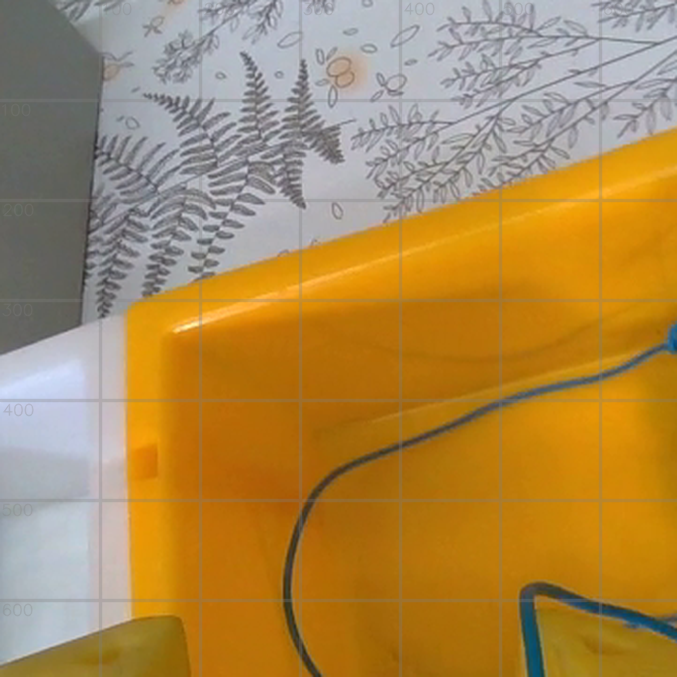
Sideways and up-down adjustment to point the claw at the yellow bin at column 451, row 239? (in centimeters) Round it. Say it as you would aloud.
Right by two centimetres, up by four centimetres
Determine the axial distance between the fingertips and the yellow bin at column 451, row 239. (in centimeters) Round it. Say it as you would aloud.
Six centimetres
